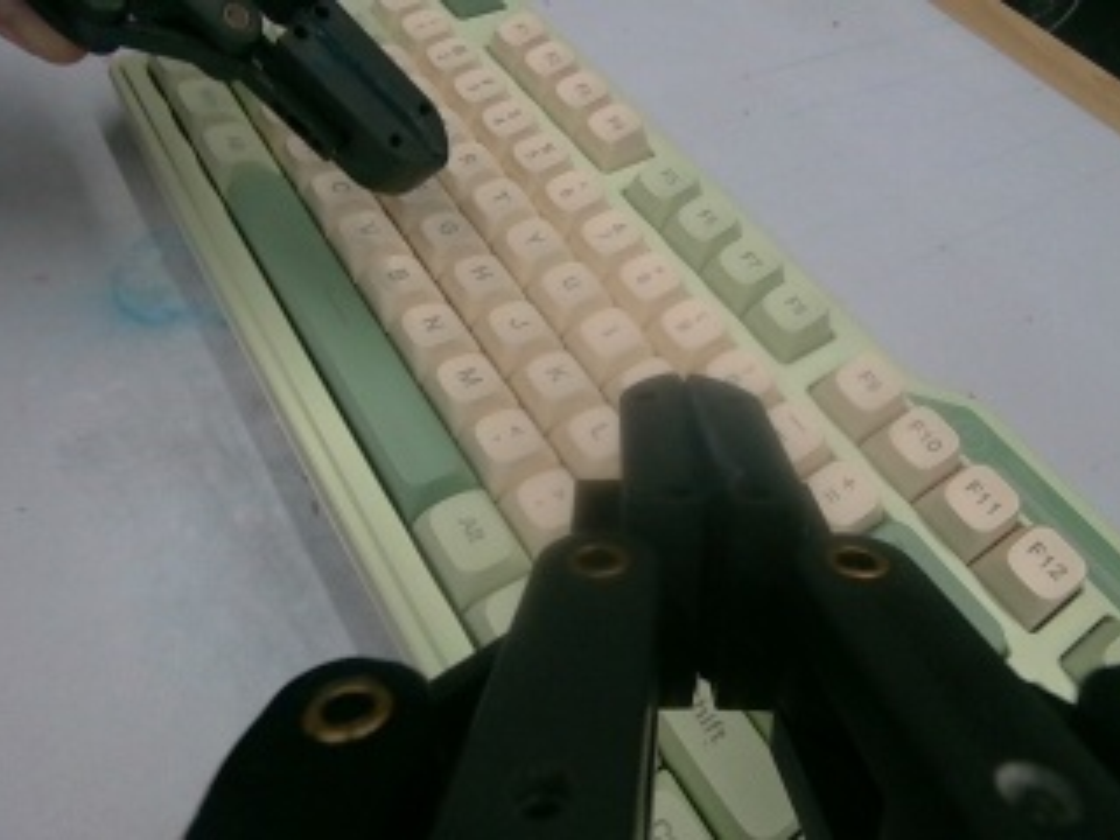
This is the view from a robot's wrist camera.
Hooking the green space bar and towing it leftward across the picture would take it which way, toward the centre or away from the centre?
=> away from the centre
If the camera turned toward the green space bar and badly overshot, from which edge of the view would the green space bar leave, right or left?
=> right
